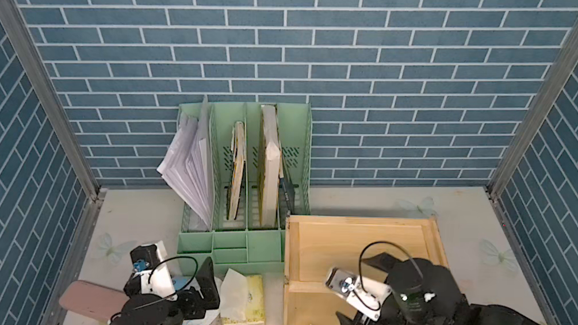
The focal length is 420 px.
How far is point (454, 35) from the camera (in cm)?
92.8
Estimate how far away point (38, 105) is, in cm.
101.2
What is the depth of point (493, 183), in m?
1.259
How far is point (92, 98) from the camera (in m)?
1.048
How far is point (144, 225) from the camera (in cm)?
113.1
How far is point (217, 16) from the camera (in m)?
0.893
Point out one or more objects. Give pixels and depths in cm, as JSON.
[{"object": "white paper stack", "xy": [187, 164], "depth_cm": 92.3}, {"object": "brown edged book", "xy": [238, 130], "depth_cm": 107.4}]
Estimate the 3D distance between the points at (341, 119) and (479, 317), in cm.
70.9
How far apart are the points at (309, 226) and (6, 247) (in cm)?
63.5
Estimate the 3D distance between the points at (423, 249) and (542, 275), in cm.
45.8
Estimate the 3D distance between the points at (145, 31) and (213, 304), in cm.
62.8
